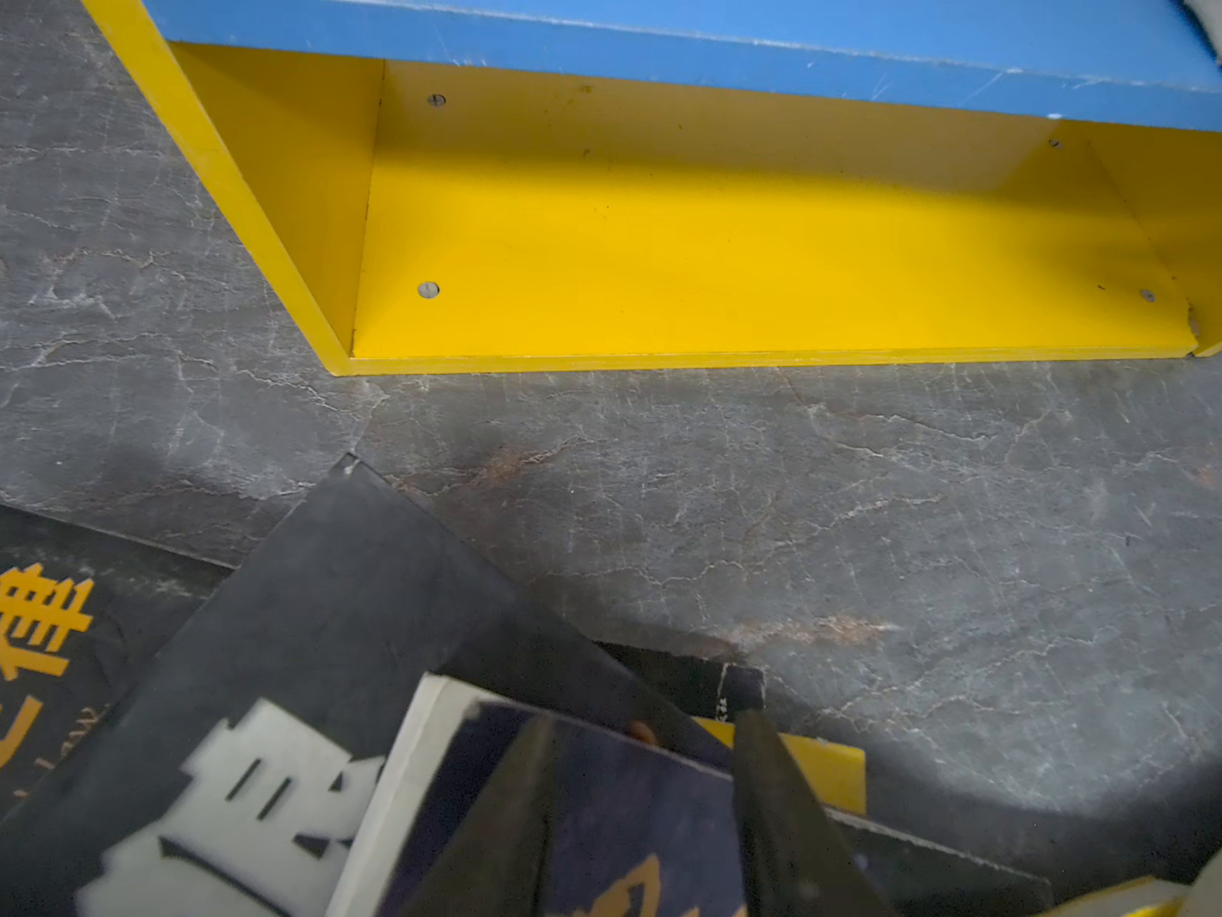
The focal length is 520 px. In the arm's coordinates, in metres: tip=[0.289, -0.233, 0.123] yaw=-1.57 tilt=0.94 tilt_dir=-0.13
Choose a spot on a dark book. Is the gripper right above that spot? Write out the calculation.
Dark book: at (36, 609)
Where the gripper would land: (614, 747)
Error right in the image: about -0.163 m
Error up in the image: about 0.034 m
Image right, in the arm's axes = (cos(yaw), sin(yaw)) = (cos(-1.57), sin(-1.57)) = (0.001, -1.000)
Image up, in the arm's axes = (-sin(yaw), cos(yaw)) = (1.000, 0.001)
Move = error right * image right + error up * image up = -0.163 * (0.001, -1.000) + 0.034 * (1.000, 0.001) = (0.034, 0.163) m
Goal = tip + move = (0.289, -0.233) + (0.034, 0.163) = (0.323, -0.070) m
Length of the move = sqrt(0.034^2 + 0.163^2) = 0.167 m
Lined up (within 0.02 m)? 0.167 >= 0.02, so no
